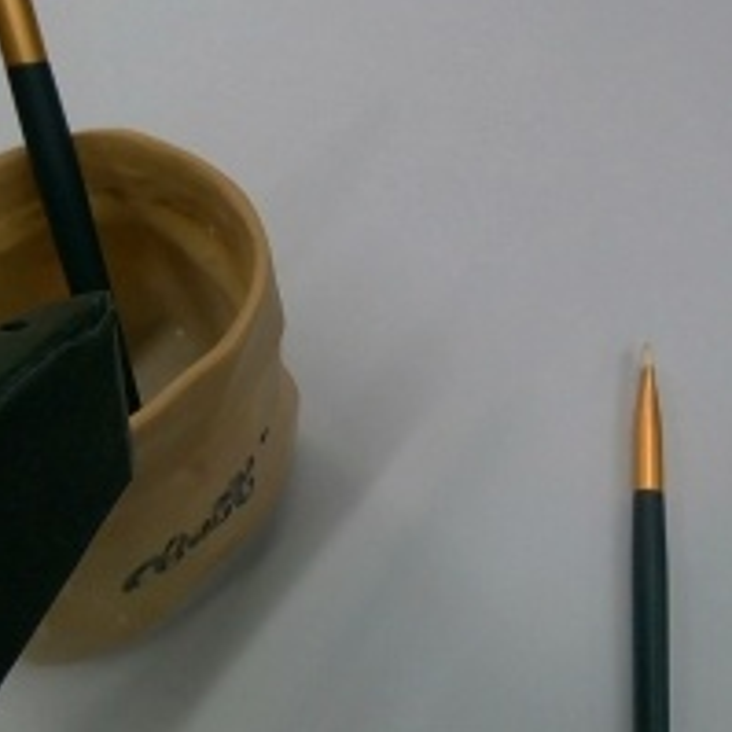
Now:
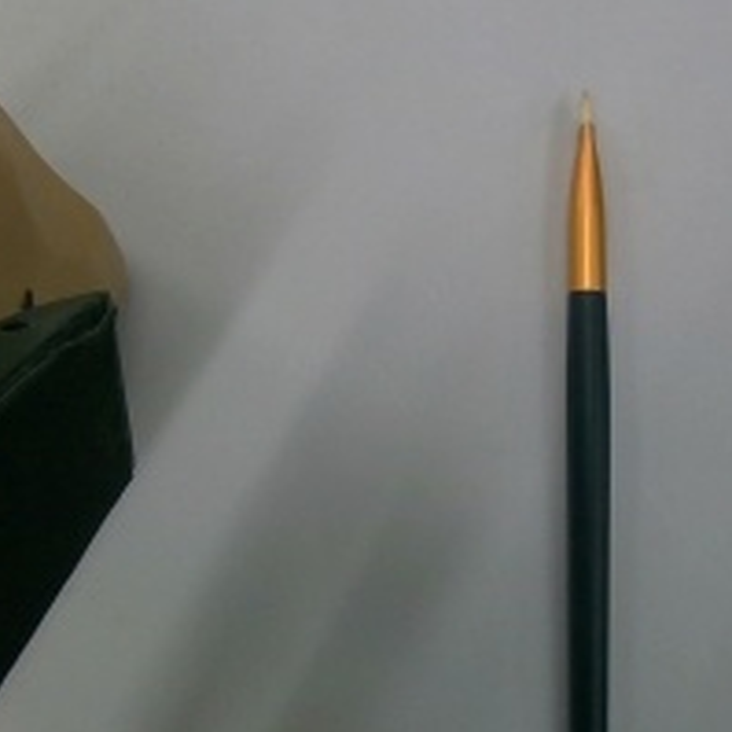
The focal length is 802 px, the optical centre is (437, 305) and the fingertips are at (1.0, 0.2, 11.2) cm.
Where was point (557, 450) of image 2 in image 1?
[623, 619]
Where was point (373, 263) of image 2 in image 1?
[480, 456]
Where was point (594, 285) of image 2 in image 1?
[653, 485]
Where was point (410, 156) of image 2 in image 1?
[512, 379]
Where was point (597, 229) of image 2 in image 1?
[656, 444]
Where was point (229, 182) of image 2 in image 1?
[377, 385]
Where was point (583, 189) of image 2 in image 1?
[644, 414]
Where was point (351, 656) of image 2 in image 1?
out of view
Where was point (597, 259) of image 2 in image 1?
[656, 466]
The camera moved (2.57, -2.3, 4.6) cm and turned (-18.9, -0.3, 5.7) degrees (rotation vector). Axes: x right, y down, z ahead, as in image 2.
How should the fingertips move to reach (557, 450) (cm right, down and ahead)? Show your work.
In image 1: (623, 619)
Lens distortion: small
Without the rotation = (623, 619) rotated by (18.9, 0.3, -5.7) degrees = (631, 322)
Disparity in y = 322 - 450 = -128 px
Pixels from centre = 322 - 305 = 17 px
Depth = (focal length * move down - pixels from centre * move ahead) / disparity = (802 * (-2.3) - 17 * 4.6) / (-128) = (-1844.6 - 78.2) / (-128) = -1922.8 / (-128) = 15.0 cm
Right of the camera = (x - centre x) * depth / focal length = (557 - 437) * 15.0 / 802 = 2.2 cm
Down from the camera = (y - centre y) * depth / focal length = (450 - 305) * 15.0 / 802 = 2.7 cm
Offset = (right, down, depth) - fingertips = (2.2, 2.7, 15.0) - (1.0, 0.2, 11.2) = (1.2, 2.5, 3.8) cm
Between the fingers? no
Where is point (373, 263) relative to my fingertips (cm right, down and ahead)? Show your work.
In image 1: (480, 456)
Lens distortion: small
Without the rotation = (480, 456) rotated by (18.9, 0.3, -5.7) degrees = (485, 184)
Disparity in x = 485 - 373 = 112 px
Pixels from centre = 485 - 437 = 48 px
Depth = (focal length * move right - pixels from centre * move ahead) / disparity = (802 * 2.57 - 48 * 4.6) / 112 = (2061.14 - 220.8) / 112 = 1840.34 / 112 = 16.4 cm
Right of the camera = (x - centre x) * depth / focal length = (373 - 437) * 16.4 / 802 = -1.3 cm
Down from the camera = (y - centre y) * depth / focal length = (263 - 305) * 16.4 / 802 = -0.9 cm
Offset = (right, down, depth) - fingertips = (-1.3, -0.9, 16.4) - (1.0, 0.2, 11.2) = (-2.3, -1.1, 5.2) cm
Between the fingers? no
